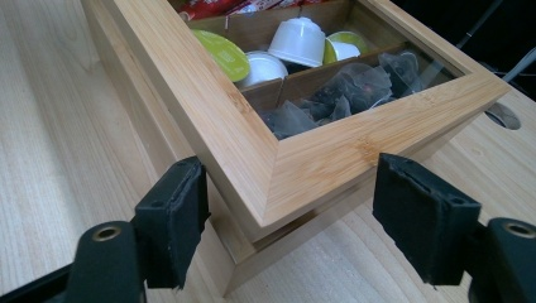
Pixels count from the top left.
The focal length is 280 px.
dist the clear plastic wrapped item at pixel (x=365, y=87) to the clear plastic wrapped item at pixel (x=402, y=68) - 40 mm.
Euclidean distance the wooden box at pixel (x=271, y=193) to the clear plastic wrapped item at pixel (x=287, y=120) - 58 mm.
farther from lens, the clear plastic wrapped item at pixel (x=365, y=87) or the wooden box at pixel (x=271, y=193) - The clear plastic wrapped item.
